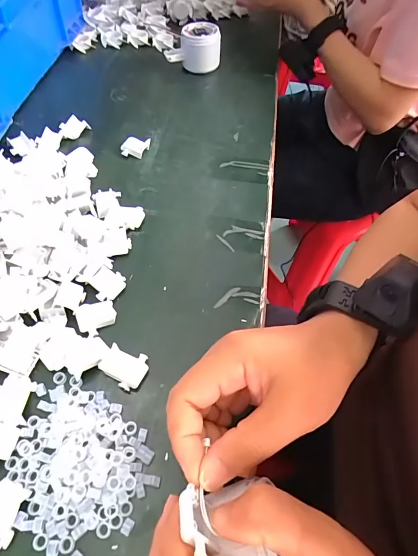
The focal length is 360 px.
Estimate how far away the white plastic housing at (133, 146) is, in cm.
43.7
